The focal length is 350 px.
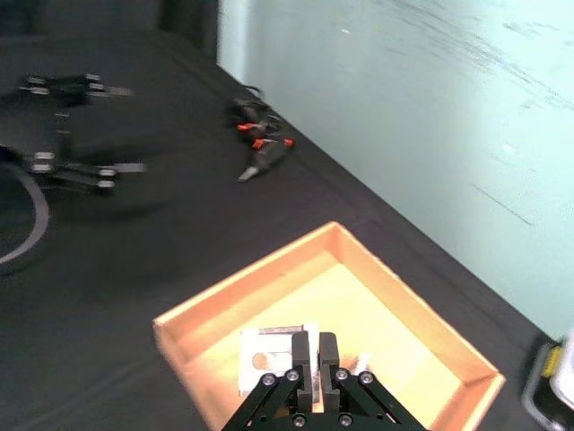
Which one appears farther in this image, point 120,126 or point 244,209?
point 120,126

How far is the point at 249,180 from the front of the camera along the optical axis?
0.44 meters

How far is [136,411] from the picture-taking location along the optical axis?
0.812ft

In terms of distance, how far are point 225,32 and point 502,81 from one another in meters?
0.69

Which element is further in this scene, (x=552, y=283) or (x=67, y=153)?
(x=552, y=283)

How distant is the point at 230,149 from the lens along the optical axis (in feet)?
1.57

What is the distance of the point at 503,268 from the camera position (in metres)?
0.66

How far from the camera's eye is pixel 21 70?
0.50 m

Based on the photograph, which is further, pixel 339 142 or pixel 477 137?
pixel 339 142

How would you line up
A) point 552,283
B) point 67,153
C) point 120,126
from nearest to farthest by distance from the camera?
point 67,153
point 120,126
point 552,283

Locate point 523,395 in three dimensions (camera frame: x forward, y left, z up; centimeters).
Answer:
(32.3, -21.8, -16.5)

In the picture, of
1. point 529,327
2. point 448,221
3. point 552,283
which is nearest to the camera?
point 529,327

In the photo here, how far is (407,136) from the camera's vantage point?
71.2 cm

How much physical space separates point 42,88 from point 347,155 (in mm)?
676

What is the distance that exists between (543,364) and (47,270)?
466mm

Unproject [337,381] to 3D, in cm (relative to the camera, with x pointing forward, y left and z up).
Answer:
(13.3, -1.9, -6.2)

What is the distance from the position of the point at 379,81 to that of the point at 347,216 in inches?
15.94

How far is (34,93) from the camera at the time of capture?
0.26m

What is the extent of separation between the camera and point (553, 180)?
54.6 cm

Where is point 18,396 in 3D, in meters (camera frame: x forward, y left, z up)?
(0.239, 0.182, -0.123)

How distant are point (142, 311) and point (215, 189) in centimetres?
16.9

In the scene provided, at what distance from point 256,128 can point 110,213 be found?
0.21m

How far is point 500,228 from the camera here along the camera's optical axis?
2.087ft
